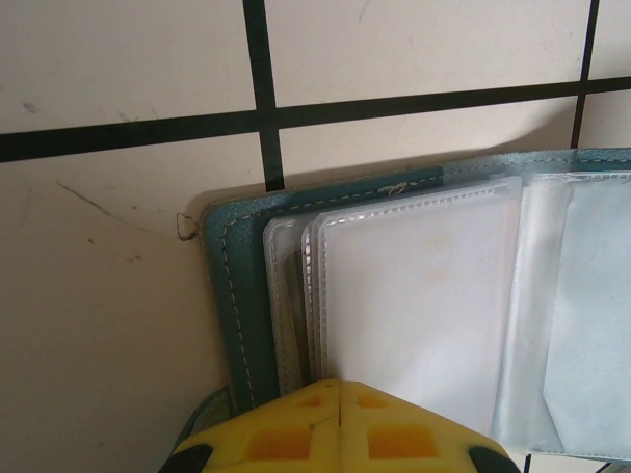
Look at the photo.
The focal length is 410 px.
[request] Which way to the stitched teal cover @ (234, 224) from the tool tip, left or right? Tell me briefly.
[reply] Left, as far as I can tell.
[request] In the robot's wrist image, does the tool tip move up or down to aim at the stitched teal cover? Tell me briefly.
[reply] Up, in the camera frame.
